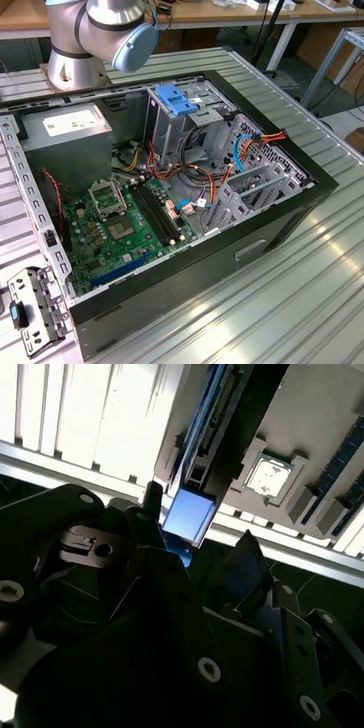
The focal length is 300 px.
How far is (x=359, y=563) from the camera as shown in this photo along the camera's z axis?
366 mm

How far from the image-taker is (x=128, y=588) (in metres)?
0.096

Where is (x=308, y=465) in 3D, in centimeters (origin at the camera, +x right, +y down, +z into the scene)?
(12.0, -7.6, 28.5)

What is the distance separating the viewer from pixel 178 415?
27.8 cm

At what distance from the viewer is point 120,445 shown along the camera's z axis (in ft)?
0.973

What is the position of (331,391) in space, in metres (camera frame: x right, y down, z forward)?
(0.131, -0.136, 0.261)

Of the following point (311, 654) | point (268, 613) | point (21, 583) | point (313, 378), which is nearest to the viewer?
point (21, 583)

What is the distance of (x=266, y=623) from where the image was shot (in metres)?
0.103

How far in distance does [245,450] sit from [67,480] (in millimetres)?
234

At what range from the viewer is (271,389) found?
129 millimetres

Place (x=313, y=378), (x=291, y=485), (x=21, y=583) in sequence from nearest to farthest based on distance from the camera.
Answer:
(x=21, y=583)
(x=313, y=378)
(x=291, y=485)

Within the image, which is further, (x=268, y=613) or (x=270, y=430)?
(x=270, y=430)

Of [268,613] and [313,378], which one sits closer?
[268,613]

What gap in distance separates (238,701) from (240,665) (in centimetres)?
1.1

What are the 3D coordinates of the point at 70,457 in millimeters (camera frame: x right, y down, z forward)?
(-114, -91, 304)

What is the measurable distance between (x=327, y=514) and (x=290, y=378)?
0.141 meters

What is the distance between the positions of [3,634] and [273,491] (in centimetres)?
27.9

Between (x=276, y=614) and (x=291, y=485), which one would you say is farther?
(x=291, y=485)

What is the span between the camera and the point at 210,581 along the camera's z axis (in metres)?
1.443

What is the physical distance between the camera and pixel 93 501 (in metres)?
0.104

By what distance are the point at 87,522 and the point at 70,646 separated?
46 millimetres

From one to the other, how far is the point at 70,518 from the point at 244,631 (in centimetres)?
6.3

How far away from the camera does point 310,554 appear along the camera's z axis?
14.44 inches
